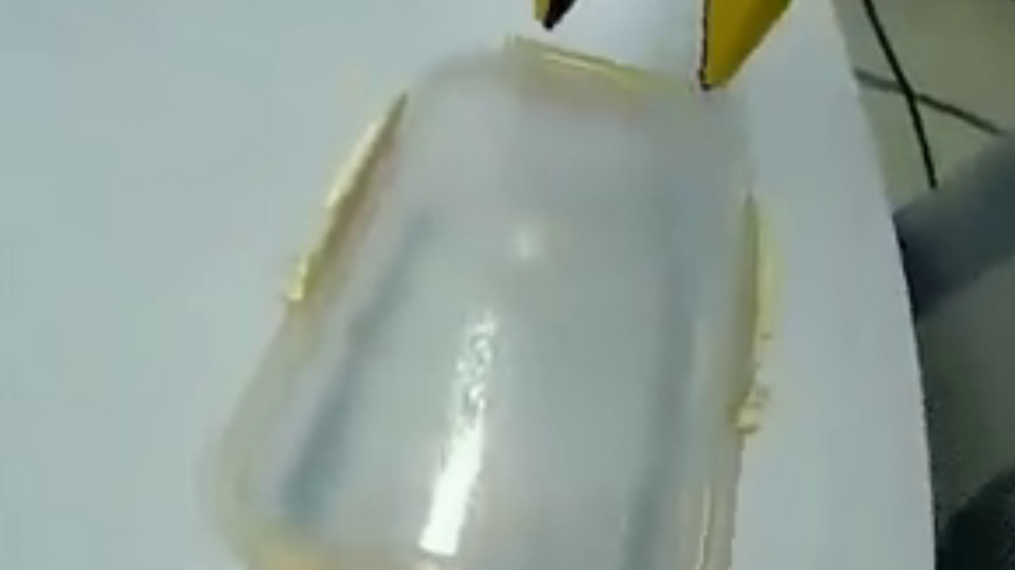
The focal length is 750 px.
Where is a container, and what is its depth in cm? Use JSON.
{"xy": [477, 449], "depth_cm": 22.8}
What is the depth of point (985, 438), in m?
0.255
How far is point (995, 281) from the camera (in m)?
0.281
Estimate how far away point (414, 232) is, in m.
0.276
